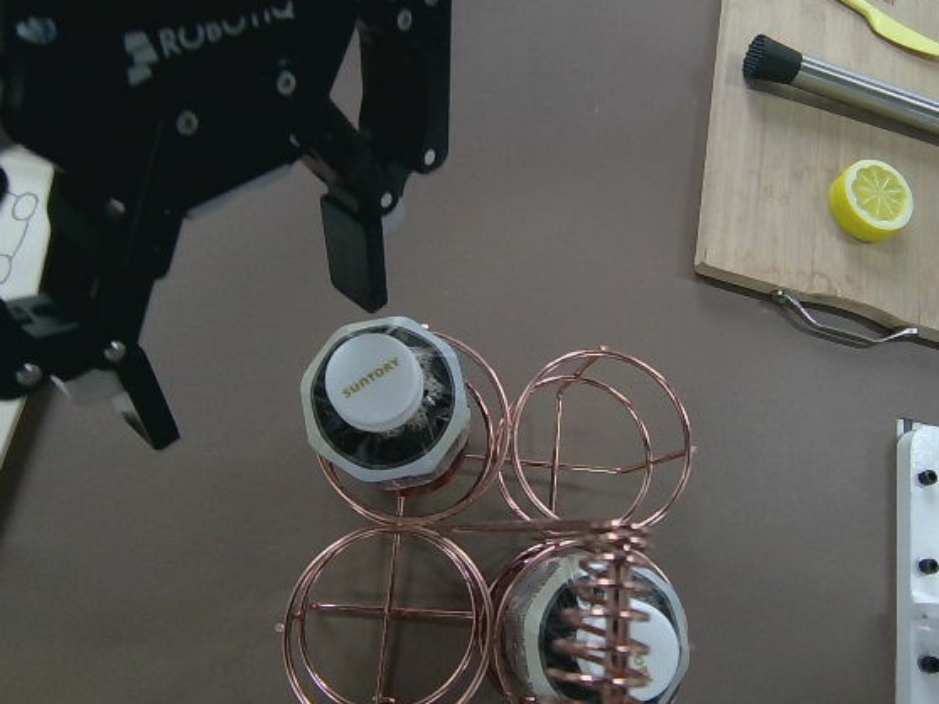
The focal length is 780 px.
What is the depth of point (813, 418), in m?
0.54
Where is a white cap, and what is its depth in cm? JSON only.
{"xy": [375, 379], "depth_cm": 28.4}
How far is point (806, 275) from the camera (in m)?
0.56
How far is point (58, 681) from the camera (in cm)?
39.0
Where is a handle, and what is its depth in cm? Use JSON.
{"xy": [783, 298], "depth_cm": 56.1}
